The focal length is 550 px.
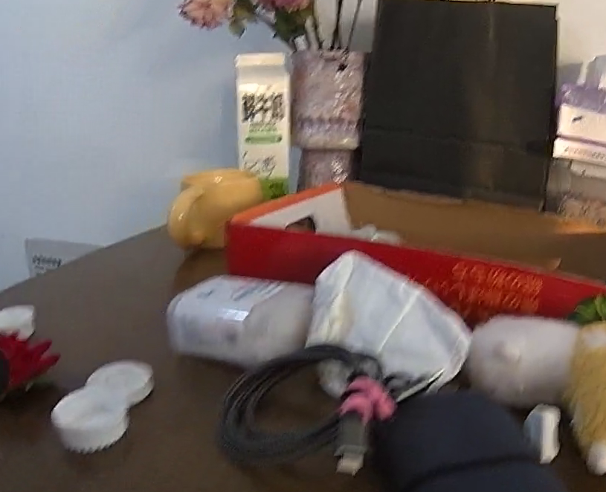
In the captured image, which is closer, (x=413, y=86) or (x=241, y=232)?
(x=241, y=232)

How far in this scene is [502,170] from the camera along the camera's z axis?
0.69 meters

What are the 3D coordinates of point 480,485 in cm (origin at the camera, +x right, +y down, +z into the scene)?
(7.1, 9.3, 19.6)

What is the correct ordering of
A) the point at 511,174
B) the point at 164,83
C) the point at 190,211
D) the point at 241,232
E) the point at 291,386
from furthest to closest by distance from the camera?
the point at 164,83 > the point at 511,174 > the point at 190,211 > the point at 241,232 > the point at 291,386

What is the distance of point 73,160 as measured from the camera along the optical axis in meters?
1.23

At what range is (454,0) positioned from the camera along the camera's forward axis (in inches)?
26.95

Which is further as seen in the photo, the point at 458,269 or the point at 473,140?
the point at 473,140

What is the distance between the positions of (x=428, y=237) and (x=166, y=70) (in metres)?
0.70

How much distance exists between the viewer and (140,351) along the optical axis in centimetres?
37.7

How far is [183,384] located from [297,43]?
2.049 ft

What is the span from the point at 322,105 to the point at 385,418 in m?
0.61

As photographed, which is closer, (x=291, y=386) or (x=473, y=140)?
(x=291, y=386)

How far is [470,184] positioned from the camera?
71.9cm

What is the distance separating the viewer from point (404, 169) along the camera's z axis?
0.76 m

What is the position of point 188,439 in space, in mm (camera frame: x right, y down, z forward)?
(-62, 100, 274)

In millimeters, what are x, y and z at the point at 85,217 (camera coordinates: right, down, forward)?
(-511, -88, 1250)

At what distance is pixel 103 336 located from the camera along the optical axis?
40.2cm

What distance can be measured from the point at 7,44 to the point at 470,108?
1210 mm

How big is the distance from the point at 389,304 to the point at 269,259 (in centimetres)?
12.5

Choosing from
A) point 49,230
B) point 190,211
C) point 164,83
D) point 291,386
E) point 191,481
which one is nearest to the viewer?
point 191,481

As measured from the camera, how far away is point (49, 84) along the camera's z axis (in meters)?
1.22

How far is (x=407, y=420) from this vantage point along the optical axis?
24.5cm

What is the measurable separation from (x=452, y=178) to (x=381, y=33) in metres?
0.23
